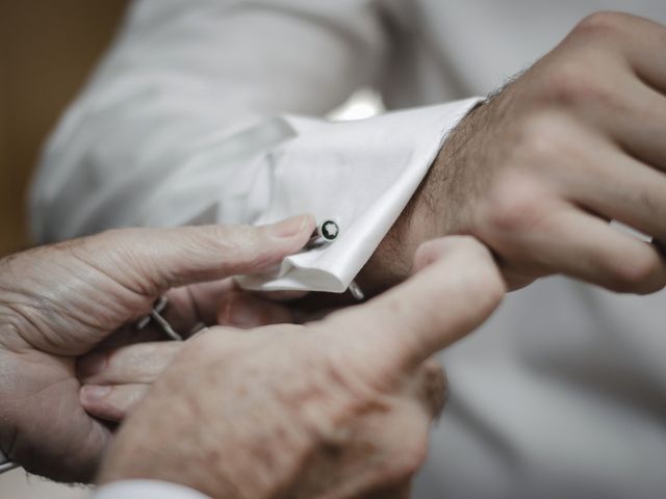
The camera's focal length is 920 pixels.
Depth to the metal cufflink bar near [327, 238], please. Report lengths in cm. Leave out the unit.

32.0

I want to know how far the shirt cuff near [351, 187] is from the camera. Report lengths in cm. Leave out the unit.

32.5

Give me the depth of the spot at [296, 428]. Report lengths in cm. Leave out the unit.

24.8

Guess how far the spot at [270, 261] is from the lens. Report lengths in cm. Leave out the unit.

32.9

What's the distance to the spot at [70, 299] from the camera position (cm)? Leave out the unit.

33.4

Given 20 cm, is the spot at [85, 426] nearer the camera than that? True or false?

False

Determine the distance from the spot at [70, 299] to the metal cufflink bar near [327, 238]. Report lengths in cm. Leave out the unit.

9.7

